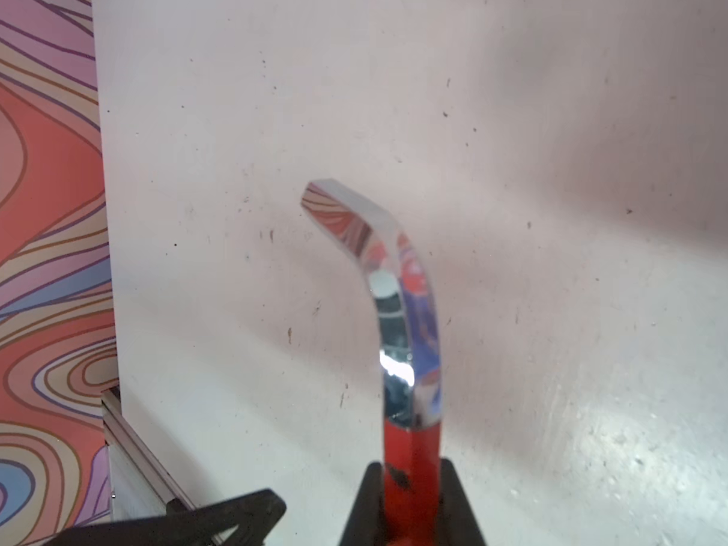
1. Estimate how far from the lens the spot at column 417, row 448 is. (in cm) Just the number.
7.0
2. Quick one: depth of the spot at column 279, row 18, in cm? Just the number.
23.8
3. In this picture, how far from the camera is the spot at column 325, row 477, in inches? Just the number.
11.0
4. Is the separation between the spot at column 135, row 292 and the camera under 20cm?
no
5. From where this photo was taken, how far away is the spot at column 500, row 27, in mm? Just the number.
151
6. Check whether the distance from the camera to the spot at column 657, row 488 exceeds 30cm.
no
